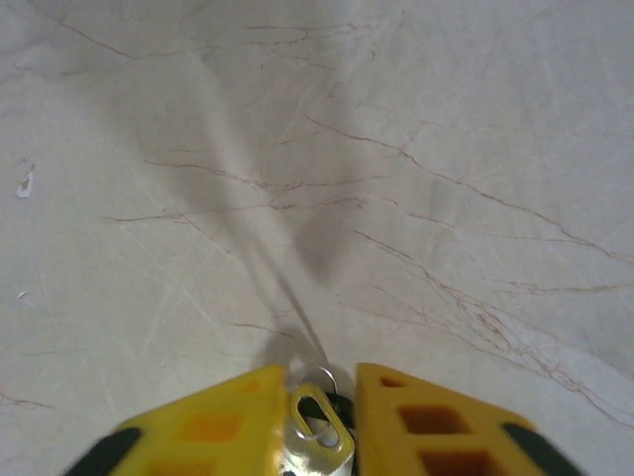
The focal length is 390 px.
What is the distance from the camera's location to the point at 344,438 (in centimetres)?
10.1

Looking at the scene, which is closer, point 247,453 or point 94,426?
point 247,453

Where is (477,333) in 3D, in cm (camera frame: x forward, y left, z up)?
(9.9, -4.2, -2.4)

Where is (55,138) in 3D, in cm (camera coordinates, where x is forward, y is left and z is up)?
(12.3, 8.2, 3.2)

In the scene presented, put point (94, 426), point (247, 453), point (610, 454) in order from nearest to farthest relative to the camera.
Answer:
point (247, 453)
point (610, 454)
point (94, 426)

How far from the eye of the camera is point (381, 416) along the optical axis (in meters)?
0.07

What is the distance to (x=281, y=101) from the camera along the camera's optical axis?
0.357ft

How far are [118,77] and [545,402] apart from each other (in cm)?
15.0

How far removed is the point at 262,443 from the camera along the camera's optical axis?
0.223ft

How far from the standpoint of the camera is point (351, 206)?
0.344 feet

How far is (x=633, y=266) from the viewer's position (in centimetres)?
9.2

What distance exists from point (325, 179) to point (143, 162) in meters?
0.06

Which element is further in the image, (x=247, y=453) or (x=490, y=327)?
(x=490, y=327)

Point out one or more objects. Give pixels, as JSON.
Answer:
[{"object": "small oval keyring", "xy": [317, 424]}]

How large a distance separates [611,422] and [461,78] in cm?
9.2

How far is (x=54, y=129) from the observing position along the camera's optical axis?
0.404ft

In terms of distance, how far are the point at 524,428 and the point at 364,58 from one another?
0.09 meters

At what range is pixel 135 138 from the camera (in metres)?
0.12
